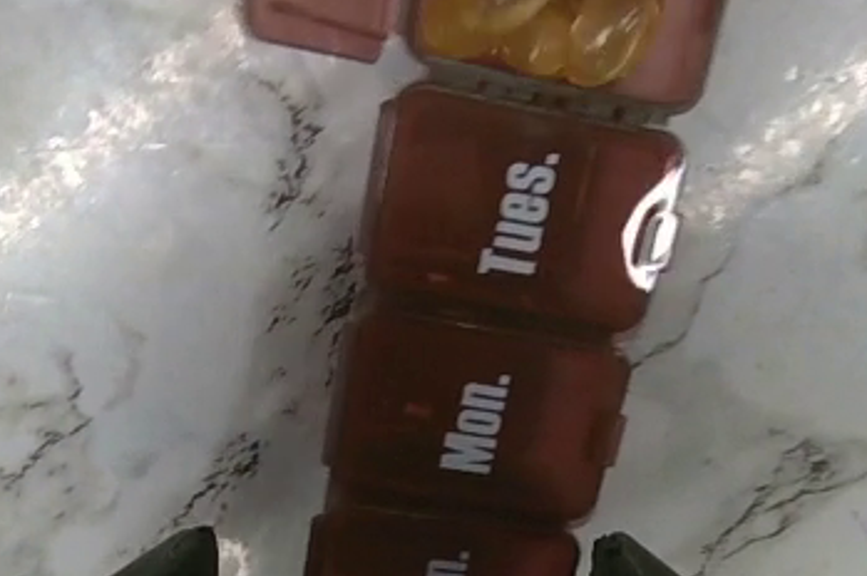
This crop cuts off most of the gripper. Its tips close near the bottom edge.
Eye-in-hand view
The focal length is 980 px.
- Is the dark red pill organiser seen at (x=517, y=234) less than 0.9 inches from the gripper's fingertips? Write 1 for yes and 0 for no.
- 0
